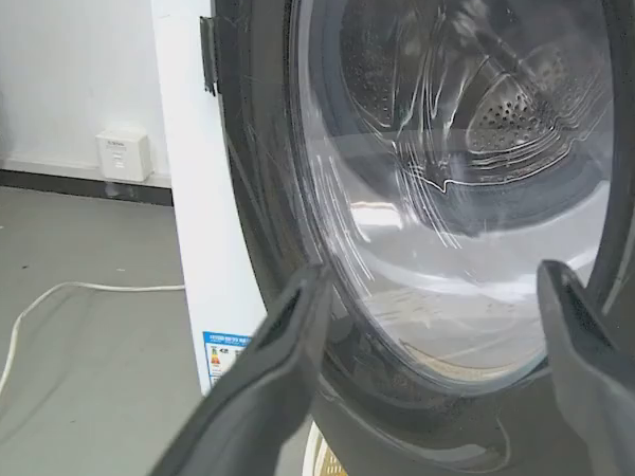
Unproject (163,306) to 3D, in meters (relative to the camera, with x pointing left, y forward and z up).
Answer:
(0.256, 0.960, -0.118)

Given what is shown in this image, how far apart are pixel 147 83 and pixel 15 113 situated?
0.32 metres

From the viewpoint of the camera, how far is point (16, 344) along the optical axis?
0.89 m

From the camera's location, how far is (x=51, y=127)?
4.124 feet

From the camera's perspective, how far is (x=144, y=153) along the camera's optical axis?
3.989ft

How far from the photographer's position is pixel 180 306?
37.58 inches

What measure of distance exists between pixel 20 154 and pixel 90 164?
6.22 inches

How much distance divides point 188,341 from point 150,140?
0.52 metres

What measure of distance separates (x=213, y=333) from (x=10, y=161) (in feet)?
2.97

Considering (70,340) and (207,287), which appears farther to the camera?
(70,340)

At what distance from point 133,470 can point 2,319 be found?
1.366 feet

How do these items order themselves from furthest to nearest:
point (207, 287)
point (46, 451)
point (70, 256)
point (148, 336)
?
point (70, 256), point (148, 336), point (46, 451), point (207, 287)

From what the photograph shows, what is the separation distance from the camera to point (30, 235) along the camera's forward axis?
118.7 centimetres

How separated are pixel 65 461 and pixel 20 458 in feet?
0.18

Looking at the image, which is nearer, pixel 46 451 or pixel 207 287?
pixel 207 287

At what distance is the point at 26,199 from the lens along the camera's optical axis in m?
1.33

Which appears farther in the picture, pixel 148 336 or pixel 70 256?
pixel 70 256

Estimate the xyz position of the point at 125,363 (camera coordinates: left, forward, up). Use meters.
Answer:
(0.279, 0.844, -0.188)

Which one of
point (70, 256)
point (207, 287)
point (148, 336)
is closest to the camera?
point (207, 287)

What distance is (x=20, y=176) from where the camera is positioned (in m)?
1.34

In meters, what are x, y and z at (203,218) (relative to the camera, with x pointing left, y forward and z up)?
(0.116, 0.584, 0.019)

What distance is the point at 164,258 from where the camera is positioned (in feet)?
3.60

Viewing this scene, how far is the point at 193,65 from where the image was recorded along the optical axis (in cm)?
49.9
